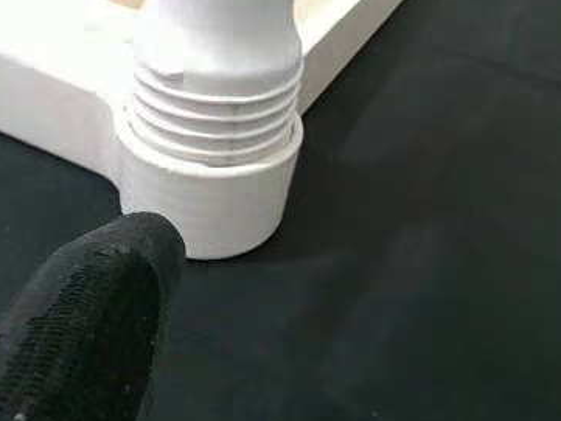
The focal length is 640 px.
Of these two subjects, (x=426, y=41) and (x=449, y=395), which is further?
(x=426, y=41)

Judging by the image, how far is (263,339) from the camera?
195mm

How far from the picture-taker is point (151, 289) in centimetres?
8.3

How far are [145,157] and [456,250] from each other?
119 mm

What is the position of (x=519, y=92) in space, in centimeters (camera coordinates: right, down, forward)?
(13.4, -6.6, 33.8)

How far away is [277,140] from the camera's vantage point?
0.191 metres

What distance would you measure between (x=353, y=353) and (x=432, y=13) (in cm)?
29.0

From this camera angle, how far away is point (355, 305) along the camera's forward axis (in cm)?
20.8

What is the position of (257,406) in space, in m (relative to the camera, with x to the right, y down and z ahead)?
(-0.006, 0.053, 0.178)

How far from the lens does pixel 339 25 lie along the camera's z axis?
0.272 meters

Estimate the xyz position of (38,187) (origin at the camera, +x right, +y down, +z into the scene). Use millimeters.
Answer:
(-85, -9, 232)

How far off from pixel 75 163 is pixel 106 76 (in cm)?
4.4

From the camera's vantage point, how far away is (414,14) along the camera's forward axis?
0.403m

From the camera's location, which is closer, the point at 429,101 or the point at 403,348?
the point at 403,348

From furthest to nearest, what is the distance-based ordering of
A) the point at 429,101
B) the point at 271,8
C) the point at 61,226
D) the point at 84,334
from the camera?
the point at 429,101 > the point at 61,226 > the point at 271,8 > the point at 84,334

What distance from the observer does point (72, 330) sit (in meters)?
0.070

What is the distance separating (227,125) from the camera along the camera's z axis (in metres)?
0.176

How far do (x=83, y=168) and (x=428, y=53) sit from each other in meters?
0.215

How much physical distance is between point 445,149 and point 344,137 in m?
0.048

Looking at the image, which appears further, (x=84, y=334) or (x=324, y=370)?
(x=324, y=370)

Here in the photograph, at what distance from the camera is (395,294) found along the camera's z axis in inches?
8.42

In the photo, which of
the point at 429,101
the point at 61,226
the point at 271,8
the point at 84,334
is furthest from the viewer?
the point at 429,101

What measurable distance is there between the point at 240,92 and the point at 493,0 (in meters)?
0.339
